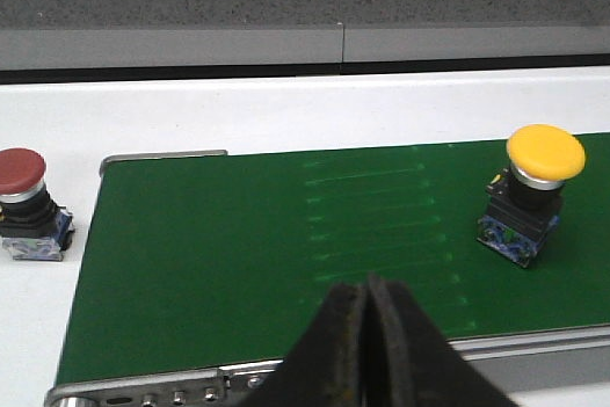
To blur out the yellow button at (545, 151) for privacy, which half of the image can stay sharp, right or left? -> Left.
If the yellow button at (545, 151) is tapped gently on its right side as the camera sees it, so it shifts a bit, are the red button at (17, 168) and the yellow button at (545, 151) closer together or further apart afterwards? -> Closer together.
